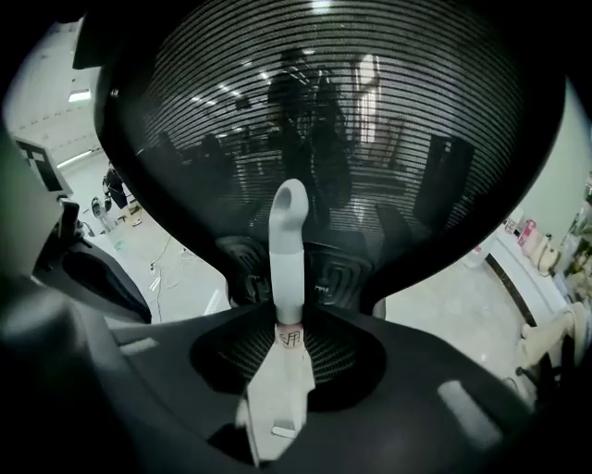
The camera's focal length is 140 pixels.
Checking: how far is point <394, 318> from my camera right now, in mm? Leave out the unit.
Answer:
685
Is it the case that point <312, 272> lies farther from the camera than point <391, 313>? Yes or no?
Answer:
no
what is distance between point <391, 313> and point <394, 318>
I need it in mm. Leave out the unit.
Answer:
41
